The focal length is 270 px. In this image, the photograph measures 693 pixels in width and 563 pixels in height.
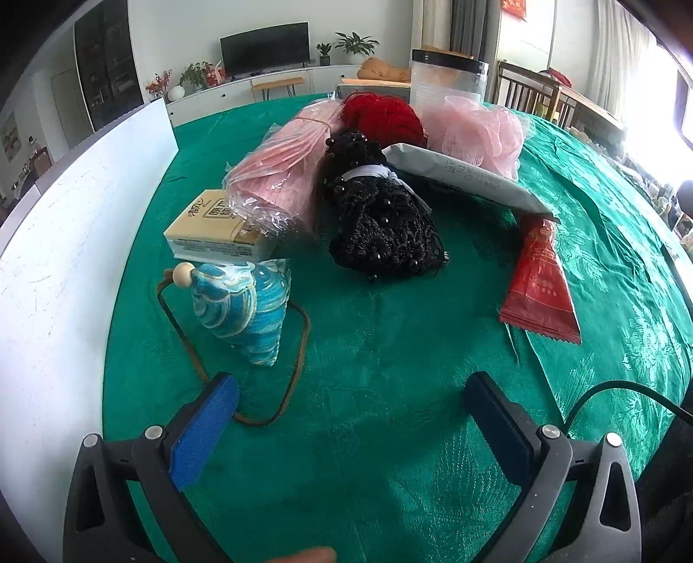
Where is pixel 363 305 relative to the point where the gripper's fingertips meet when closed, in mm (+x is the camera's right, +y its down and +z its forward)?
(7, -31, 3)

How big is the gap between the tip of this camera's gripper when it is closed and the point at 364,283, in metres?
0.044

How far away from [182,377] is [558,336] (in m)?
0.178

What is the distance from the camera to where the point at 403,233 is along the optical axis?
12.0cm

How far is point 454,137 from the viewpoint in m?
0.168

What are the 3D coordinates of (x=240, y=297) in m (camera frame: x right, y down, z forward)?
(-0.041, 0.000, 0.095)

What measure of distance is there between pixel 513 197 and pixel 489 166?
0.197 ft

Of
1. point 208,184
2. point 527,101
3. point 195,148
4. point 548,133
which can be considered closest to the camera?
point 208,184

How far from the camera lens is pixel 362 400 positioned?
4.16 inches

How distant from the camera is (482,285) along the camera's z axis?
140 mm

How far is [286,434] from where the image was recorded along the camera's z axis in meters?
0.097

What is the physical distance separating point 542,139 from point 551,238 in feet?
1.446

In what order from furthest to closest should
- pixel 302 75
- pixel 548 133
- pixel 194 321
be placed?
pixel 302 75 → pixel 548 133 → pixel 194 321

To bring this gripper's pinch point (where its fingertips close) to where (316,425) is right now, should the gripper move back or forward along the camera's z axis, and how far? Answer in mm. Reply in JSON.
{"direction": "back", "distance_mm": 31}

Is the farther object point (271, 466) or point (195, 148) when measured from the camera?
point (195, 148)

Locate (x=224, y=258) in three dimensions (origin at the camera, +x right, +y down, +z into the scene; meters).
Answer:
(-0.075, -0.023, 0.145)

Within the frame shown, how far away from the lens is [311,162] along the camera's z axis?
0.142 m

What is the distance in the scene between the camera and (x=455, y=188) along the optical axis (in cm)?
15.1

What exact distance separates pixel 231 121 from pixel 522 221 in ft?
1.516

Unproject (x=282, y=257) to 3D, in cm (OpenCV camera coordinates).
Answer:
(-4.0, -2.4, 15.3)

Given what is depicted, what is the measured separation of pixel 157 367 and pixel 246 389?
0.056 meters

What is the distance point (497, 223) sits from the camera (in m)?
0.175

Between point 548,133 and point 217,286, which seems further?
point 548,133

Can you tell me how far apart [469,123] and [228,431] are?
25.0cm

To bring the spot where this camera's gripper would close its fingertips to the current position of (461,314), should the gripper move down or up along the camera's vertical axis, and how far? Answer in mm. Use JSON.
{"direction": "up", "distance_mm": 26}

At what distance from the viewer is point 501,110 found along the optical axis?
15.8 cm

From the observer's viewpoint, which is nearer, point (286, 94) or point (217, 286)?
point (217, 286)
